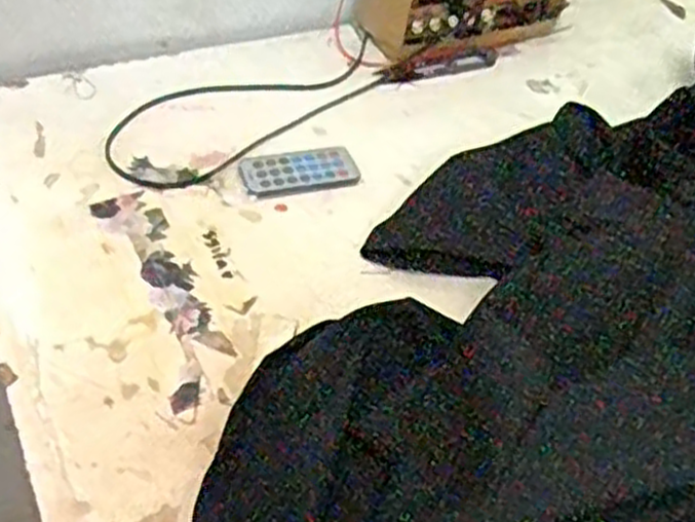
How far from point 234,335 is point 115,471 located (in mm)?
109

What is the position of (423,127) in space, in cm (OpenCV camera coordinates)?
(6.0, -10.5, 64.1)

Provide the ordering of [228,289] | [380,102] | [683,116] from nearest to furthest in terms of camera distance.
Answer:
[228,289] → [683,116] → [380,102]

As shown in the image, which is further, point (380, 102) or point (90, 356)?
point (380, 102)

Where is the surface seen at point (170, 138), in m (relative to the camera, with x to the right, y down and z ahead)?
(-0.132, -0.092, 0.598)

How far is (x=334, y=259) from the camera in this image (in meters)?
0.537

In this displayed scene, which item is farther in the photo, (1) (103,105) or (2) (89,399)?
(1) (103,105)

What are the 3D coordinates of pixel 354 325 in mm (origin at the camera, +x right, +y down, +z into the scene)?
(4, 36, 454)

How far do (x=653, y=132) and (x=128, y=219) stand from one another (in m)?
0.375

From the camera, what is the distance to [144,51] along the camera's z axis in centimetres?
67.2

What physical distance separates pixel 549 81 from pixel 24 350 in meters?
0.491

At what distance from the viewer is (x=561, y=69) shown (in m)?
0.729

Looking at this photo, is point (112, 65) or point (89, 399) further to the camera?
point (112, 65)

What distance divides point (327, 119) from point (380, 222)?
0.126 metres

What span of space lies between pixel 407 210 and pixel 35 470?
290 mm

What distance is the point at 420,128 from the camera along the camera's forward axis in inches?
25.19

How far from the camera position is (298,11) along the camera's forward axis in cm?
73.5

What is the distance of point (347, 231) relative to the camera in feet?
1.811

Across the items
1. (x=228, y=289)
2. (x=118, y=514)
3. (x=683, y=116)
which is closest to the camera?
(x=118, y=514)

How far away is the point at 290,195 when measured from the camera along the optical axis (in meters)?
0.573

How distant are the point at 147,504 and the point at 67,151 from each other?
28.5 cm

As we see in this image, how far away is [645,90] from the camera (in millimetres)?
735

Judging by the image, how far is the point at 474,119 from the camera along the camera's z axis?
65.7cm
